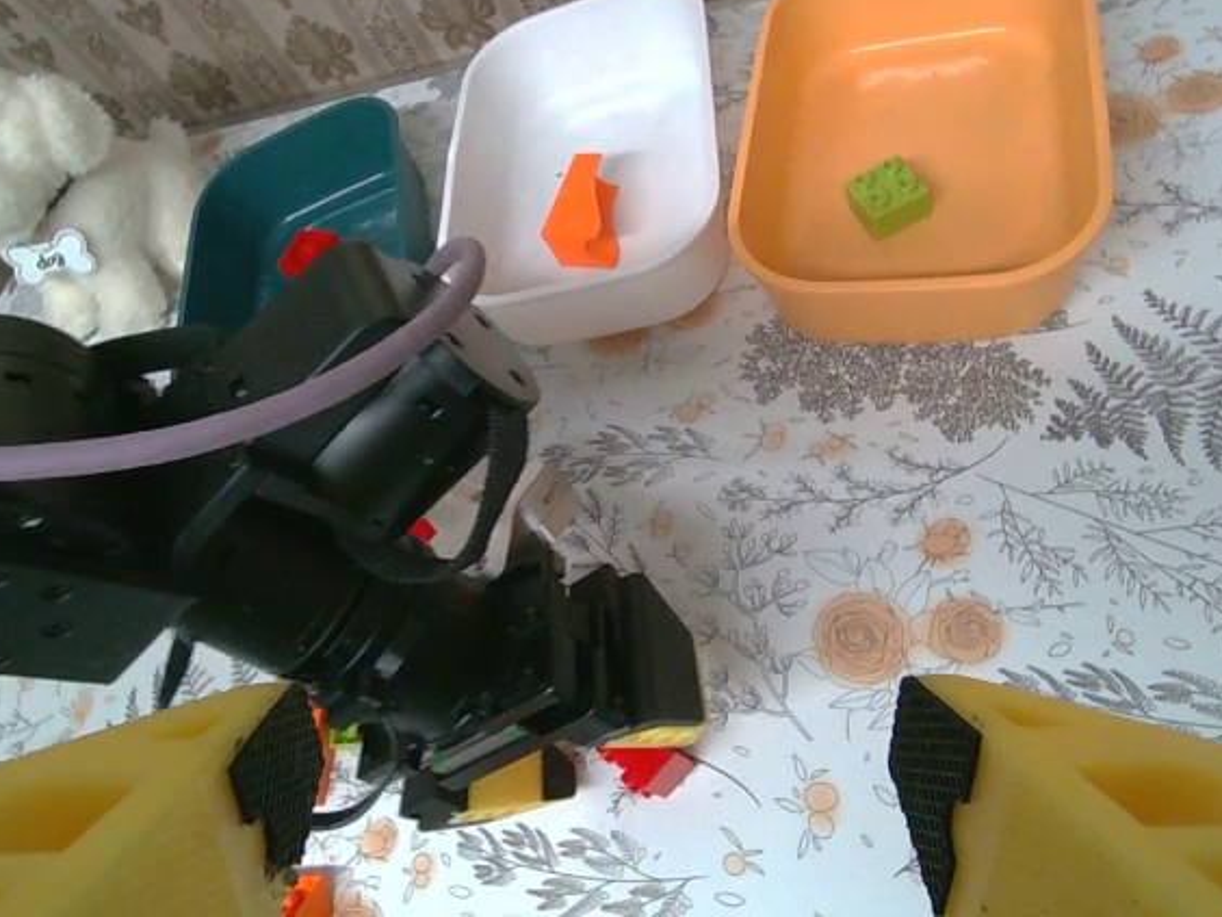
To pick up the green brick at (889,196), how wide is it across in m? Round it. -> Looks like 0.03 m.
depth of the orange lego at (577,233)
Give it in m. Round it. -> Approximately 0.49 m.
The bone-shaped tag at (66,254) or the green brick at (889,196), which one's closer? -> That would be the green brick.
